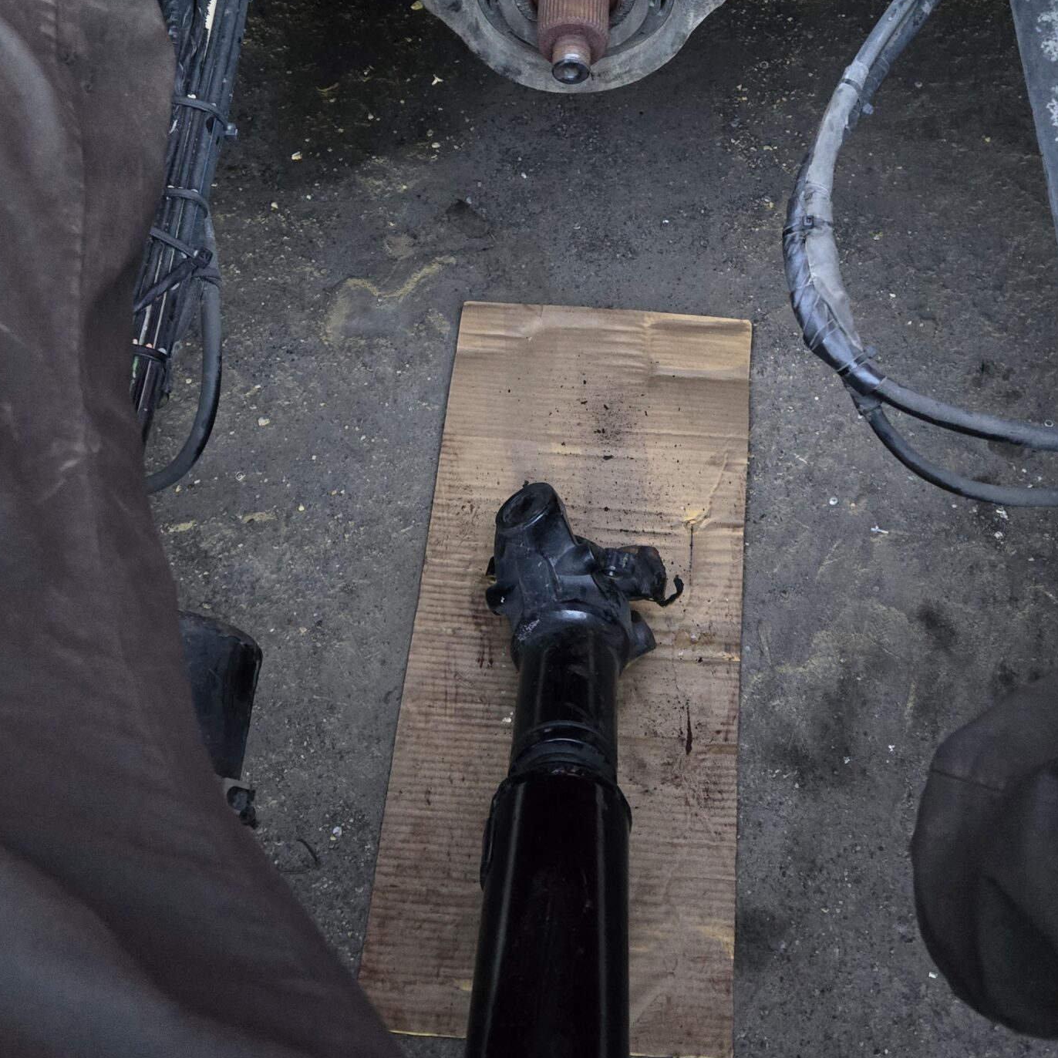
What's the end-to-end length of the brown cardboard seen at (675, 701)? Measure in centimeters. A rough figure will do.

About 80 cm

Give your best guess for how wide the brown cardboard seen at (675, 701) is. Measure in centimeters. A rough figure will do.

About 35 cm

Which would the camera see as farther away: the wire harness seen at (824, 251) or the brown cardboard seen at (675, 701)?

The brown cardboard

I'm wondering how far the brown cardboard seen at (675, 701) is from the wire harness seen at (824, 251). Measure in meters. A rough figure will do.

About 0.62 m

